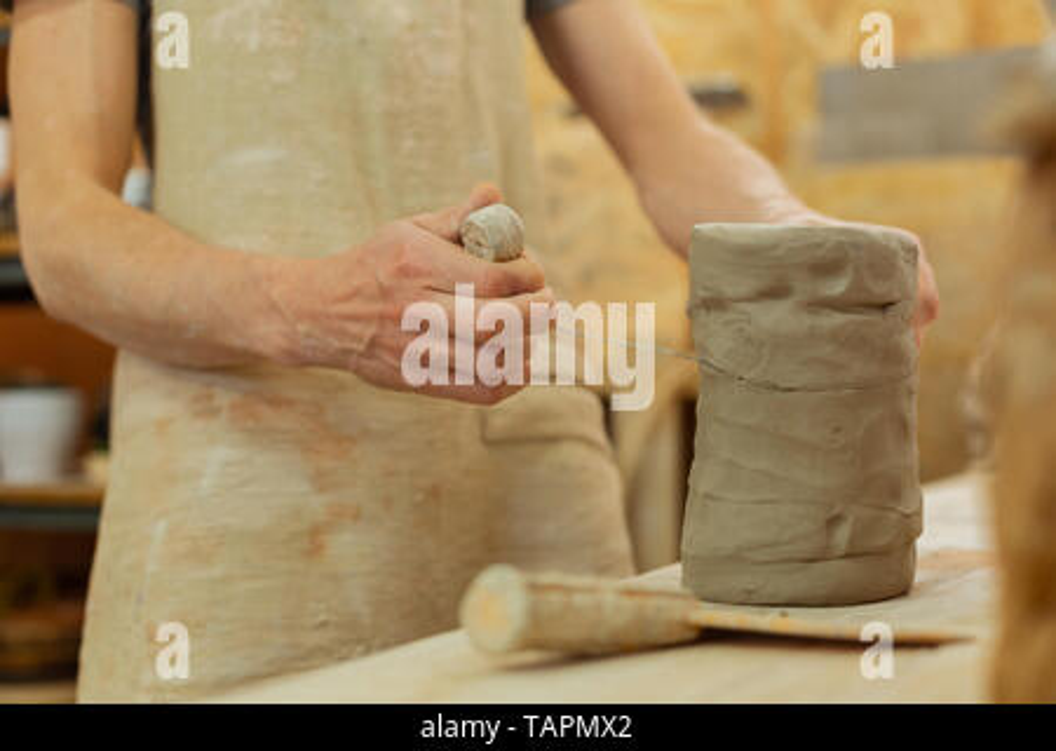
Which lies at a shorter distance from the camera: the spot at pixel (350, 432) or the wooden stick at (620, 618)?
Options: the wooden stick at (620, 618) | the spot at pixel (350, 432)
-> the wooden stick at (620, 618)
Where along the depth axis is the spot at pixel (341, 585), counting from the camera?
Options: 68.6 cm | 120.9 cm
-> 120.9 cm
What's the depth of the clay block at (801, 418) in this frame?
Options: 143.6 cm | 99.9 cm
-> 99.9 cm
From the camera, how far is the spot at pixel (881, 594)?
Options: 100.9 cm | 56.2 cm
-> 100.9 cm
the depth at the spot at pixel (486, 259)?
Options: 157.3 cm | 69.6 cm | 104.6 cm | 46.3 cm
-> 104.6 cm
